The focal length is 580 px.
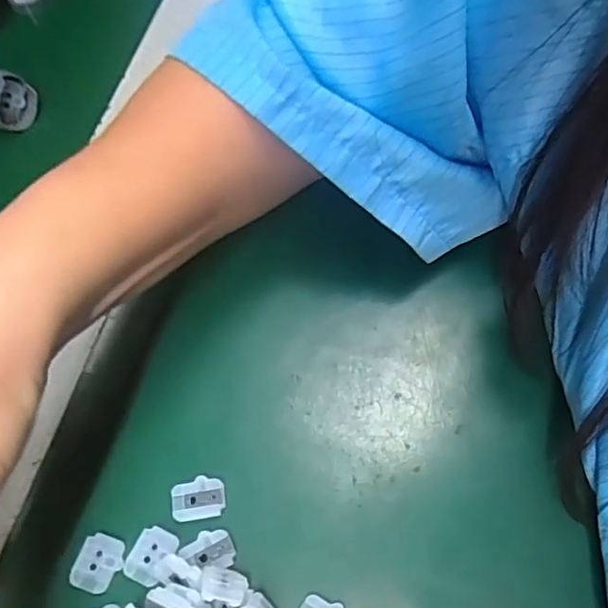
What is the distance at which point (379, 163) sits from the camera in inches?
9.48

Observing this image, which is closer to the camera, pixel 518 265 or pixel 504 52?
pixel 504 52

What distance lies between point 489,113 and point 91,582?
0.241 metres

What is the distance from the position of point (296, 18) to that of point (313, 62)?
1.7cm

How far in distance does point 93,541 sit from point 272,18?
22.1cm

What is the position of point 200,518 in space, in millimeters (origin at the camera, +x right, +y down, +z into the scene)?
(-42, 90, 238)

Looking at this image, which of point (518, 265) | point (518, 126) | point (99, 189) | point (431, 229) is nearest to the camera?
point (99, 189)

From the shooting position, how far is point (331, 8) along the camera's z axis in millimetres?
241

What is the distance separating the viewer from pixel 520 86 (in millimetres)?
215

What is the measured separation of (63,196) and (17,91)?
0.196 metres

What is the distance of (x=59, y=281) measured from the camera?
7.10 inches

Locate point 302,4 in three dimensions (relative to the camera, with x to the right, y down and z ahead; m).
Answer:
(0.001, -0.115, 0.242)

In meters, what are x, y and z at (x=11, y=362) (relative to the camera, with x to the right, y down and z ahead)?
(-0.079, 0.017, 0.168)

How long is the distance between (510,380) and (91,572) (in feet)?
0.632

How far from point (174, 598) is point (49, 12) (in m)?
0.375

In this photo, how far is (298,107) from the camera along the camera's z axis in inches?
9.07

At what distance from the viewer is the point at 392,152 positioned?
0.240m

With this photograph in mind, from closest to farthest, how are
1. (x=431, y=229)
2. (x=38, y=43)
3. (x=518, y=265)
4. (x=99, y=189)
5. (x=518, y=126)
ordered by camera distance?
(x=99, y=189) < (x=518, y=126) < (x=431, y=229) < (x=518, y=265) < (x=38, y=43)

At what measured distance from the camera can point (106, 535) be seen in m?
0.238

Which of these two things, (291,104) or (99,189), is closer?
(99,189)

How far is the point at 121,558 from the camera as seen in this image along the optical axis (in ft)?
0.765

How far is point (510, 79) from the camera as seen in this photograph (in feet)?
0.709

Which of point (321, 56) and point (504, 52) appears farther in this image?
point (321, 56)
